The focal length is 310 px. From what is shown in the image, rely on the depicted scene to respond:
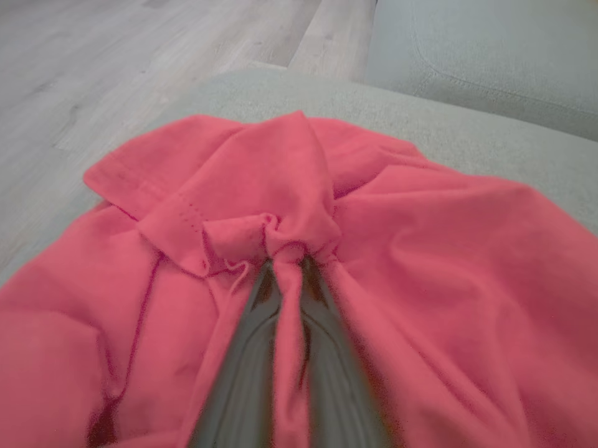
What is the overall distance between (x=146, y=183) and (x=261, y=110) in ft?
0.532

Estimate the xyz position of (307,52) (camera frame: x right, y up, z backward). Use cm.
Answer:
(3.1, 63.9, -115.6)

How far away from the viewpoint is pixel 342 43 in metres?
1.245

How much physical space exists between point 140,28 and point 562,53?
1315mm

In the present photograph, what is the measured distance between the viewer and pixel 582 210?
0.201m

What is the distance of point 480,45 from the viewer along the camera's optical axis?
1.440 feet

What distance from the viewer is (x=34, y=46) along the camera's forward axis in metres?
1.004

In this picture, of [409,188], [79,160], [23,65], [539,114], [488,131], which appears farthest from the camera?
[23,65]

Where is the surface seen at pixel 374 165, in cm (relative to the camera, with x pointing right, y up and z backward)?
(2.9, 2.2, -11.8)

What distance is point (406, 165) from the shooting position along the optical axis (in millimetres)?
119

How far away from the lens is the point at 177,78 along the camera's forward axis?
3.129 ft

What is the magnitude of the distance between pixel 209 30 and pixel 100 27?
0.409 meters

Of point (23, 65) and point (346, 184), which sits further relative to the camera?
point (23, 65)

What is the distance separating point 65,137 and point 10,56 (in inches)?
21.51

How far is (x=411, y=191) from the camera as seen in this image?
113 millimetres

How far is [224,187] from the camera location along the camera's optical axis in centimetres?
10.8

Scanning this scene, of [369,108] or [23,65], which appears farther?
[23,65]

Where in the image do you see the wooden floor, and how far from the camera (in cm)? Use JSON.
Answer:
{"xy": [14, 94], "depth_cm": 83.3}
